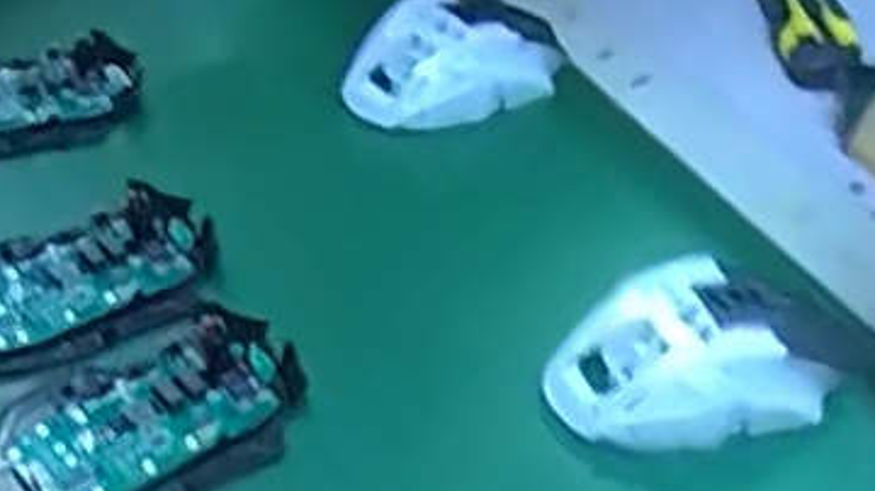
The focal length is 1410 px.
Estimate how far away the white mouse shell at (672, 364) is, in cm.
51.9
